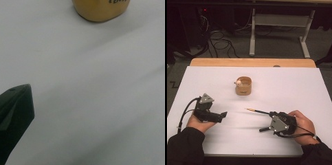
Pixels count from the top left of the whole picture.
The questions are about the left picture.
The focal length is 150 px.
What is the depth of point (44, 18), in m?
0.201
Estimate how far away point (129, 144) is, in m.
0.129
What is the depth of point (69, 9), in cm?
21.6
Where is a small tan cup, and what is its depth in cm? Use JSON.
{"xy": [100, 8], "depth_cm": 18.1}
